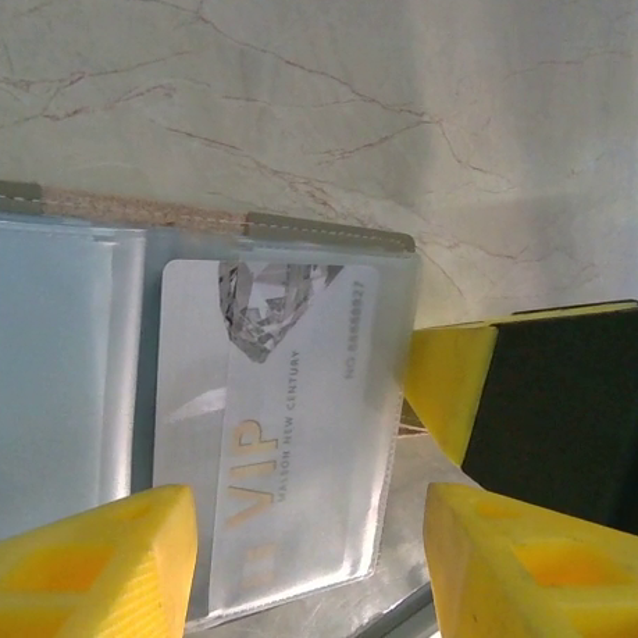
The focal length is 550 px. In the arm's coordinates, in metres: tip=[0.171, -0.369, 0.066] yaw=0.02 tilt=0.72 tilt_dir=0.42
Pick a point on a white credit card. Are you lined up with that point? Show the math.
White credit card: at (264, 345)
Going straight down, the gripper lands at: (206, 442)
Offset right in the image ≈ 0.014 m
Offset up in the image ≈ 0.021 m
Image right, in the arm's axes = (cos(yaw), sin(yaw)) = (cos(0.02), sin(0.02)) = (1.000, 0.020)
Image up, in the arm's axes = (-sin(yaw), cos(yaw)) = (-0.020, 1.000)
Move = offset right × image right + offset up × image up = 0.014 × (1.000, 0.020) + 0.021 × (-0.020, 1.000) = (0.014, 0.021) m
New position = tip + move = (0.171, -0.369) + (0.014, 0.021) = (0.185, -0.348) m
Length of the move = √(0.014² + 0.021²) = 0.025 m
Lined up (within 0.02 m)? 0.025 ≥ 0.02, so no
